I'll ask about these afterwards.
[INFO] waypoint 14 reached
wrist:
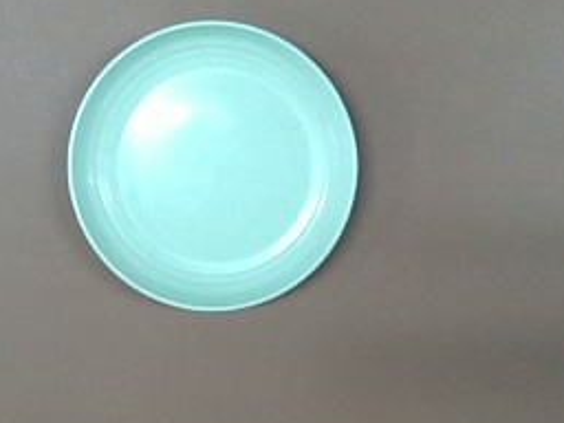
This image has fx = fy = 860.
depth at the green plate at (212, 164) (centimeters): 60.8
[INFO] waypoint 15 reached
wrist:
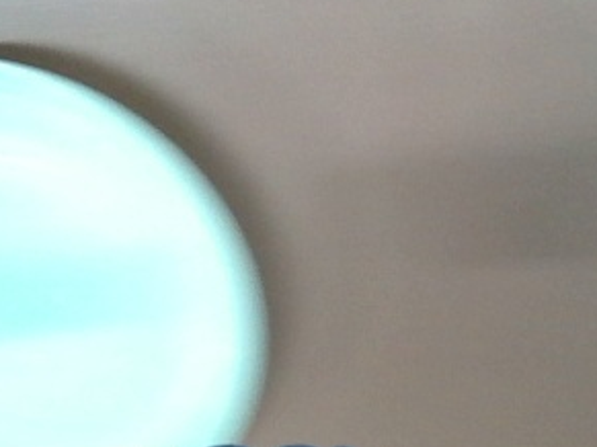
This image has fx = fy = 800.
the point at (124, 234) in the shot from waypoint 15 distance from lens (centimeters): 29.3
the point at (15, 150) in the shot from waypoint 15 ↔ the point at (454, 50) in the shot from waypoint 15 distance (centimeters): 15.8
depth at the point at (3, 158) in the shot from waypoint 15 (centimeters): 28.6
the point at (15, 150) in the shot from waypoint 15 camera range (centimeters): 28.4
